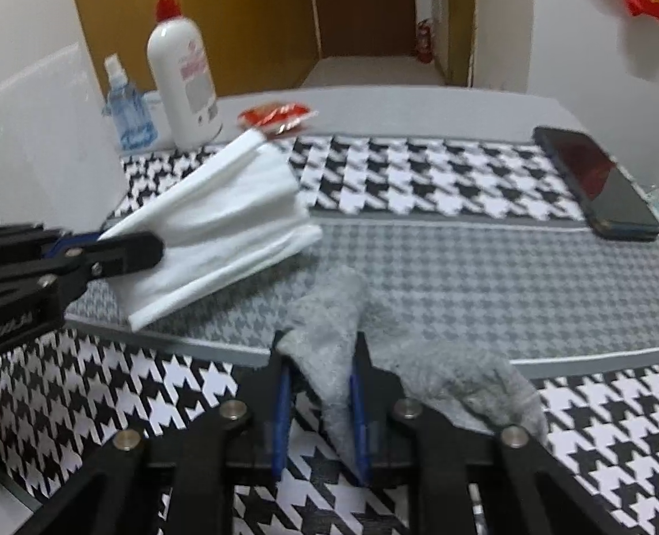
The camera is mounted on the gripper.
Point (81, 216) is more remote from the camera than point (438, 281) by 4.7 centimeters.
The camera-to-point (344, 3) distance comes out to 284.5 centimeters.
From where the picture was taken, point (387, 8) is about 282.8 centimeters away.
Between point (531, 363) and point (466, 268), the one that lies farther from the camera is point (466, 268).
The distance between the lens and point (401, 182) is 26.9 centimeters.
